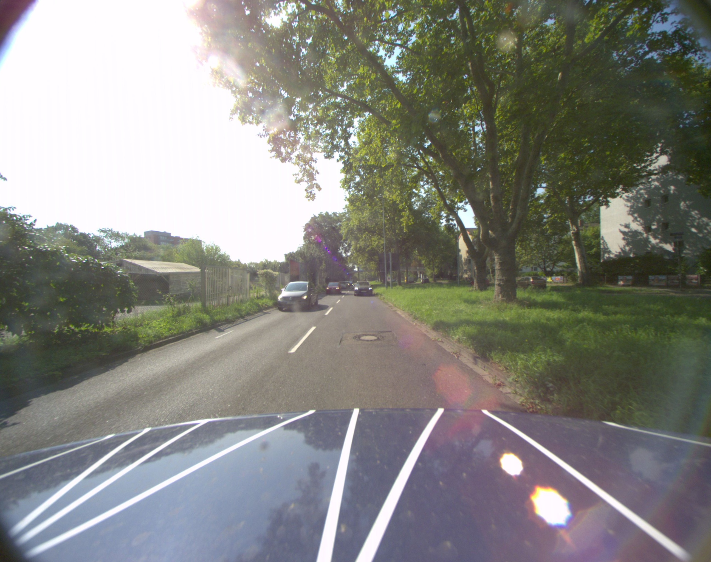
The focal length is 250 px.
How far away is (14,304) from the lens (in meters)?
4.62

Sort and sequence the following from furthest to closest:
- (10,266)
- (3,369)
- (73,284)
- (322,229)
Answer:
(322,229) > (73,284) > (10,266) > (3,369)

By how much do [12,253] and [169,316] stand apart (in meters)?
4.00

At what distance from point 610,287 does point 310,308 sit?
31053 mm

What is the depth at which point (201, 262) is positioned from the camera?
3063 cm

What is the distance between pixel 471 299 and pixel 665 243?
2673 centimetres

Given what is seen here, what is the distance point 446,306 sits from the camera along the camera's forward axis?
11516 mm

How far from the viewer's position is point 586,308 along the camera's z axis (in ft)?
27.8

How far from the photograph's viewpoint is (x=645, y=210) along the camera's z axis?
88.0ft

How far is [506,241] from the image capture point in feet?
26.4

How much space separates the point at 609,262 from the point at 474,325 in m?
36.5

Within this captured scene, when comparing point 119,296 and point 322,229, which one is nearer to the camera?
point 119,296

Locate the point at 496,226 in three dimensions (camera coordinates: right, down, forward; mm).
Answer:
(4562, -1863, 8165)

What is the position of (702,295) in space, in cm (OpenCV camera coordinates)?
(2521, 82, 1824)

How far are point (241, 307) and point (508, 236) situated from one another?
12.3m

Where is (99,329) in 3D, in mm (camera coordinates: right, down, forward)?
(-6017, 1060, 5830)

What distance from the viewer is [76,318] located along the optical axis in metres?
5.34

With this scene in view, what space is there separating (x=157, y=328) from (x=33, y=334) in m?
2.79

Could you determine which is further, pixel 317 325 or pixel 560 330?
pixel 317 325

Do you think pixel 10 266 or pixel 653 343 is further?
pixel 10 266

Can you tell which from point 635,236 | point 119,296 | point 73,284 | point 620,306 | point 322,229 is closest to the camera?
point 73,284

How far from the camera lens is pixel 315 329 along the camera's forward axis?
8.64 meters

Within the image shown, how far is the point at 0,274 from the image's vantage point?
4.10 metres
